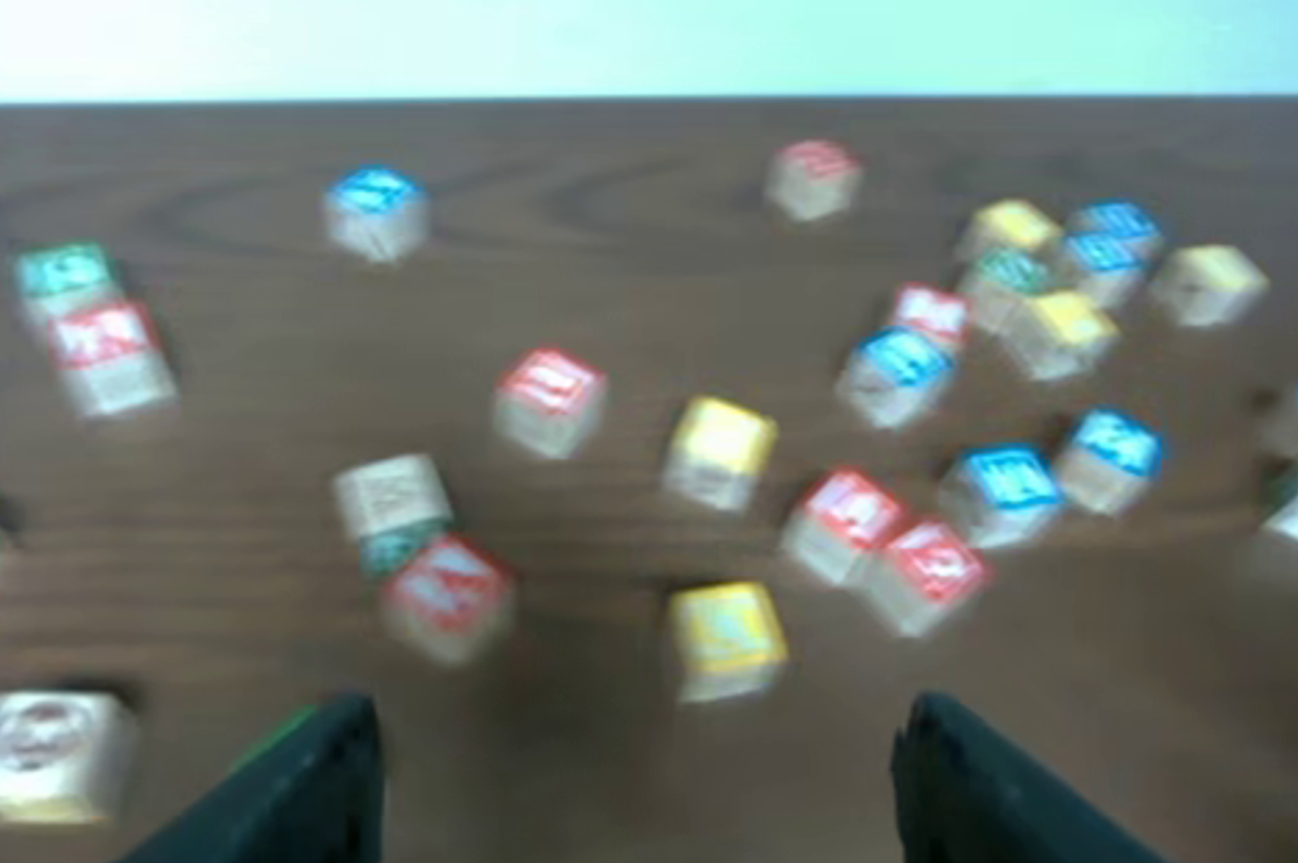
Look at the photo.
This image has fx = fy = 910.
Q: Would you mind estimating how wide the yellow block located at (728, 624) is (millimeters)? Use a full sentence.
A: Edge to edge, the yellow block located at (728, 624) spans 35 millimeters.
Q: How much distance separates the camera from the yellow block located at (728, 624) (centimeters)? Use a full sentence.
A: The camera is separated from the yellow block located at (728, 624) by 32 centimeters.
